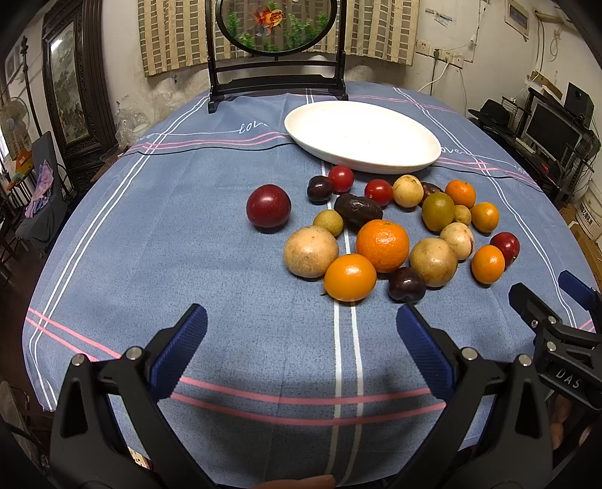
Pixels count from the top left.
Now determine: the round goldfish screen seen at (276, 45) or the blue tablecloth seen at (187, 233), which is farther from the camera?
The round goldfish screen.
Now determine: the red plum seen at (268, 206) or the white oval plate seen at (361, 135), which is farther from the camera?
The white oval plate.
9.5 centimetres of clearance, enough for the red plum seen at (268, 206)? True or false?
True.
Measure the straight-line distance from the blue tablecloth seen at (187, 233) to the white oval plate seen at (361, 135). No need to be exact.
Approx. 31 centimetres.
